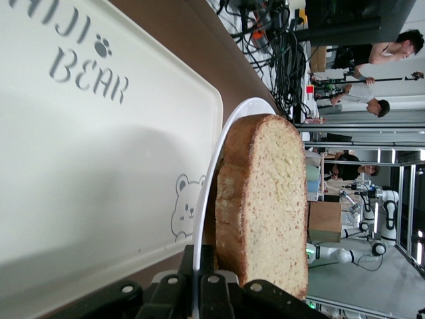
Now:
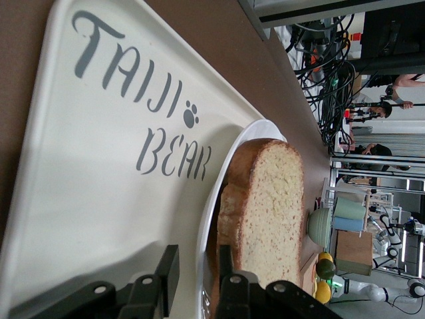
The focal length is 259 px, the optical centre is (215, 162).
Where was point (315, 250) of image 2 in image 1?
hidden
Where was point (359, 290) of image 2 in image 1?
[329, 255]
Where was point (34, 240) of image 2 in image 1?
out of view
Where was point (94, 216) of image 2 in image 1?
[13, 100]
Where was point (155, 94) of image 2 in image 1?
[63, 22]
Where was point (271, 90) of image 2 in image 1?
[200, 46]
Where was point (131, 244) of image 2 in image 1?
[50, 132]
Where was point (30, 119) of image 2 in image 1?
out of view
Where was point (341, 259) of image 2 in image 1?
[313, 229]
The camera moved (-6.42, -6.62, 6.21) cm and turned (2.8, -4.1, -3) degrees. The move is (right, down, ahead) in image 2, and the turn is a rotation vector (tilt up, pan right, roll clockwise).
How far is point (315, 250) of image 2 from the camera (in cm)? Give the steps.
Same point in image 1: hidden, so can't triangulate
Depth by eye: about 96.0 cm
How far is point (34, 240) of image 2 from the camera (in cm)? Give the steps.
Same point in image 1: out of view, so can't triangulate
Depth by eye: about 10.0 cm
